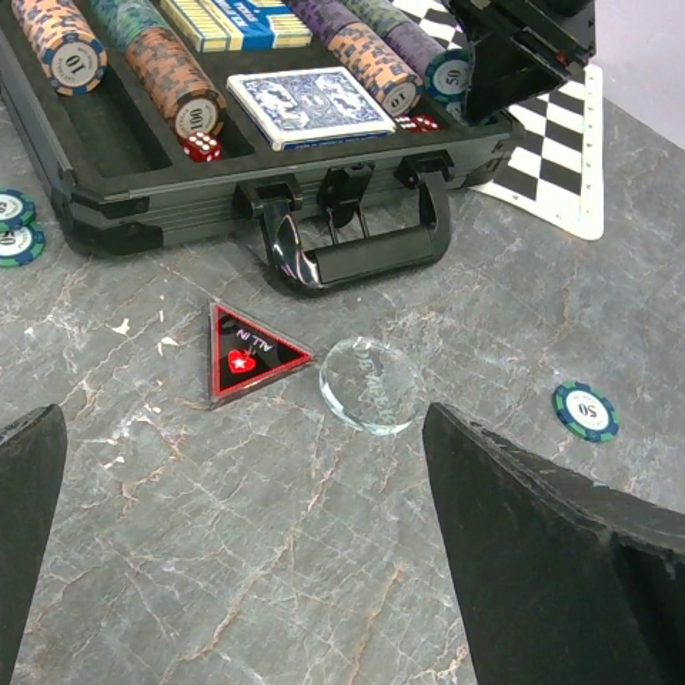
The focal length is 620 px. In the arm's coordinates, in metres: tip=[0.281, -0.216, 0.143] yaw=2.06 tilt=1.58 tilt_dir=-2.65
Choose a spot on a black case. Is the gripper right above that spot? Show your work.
Black case: at (210, 200)
Going straight down, the gripper lands at: (183, 598)
Offset right in the image: about -0.004 m
Offset up in the image: about 0.196 m
Image right, in the arm's axes = (cos(yaw), sin(yaw)) = (cos(2.06), sin(2.06)) = (-0.470, 0.883)
Image up, in the arm's axes = (-sin(yaw), cos(yaw)) = (-0.883, -0.470)
Move = offset right * image right + offset up * image up = -0.004 * (-0.470, 0.883) + 0.196 * (-0.883, -0.470) = (-0.171, -0.096) m
New position = tip + move = (0.281, -0.216) + (-0.171, -0.096) = (0.110, -0.312) m
Length of the move = sqrt((-0.171)^2 + (-0.096)^2) = 0.196 m
Lined up (within 0.02 m)? 0.196 >= 0.02, so no
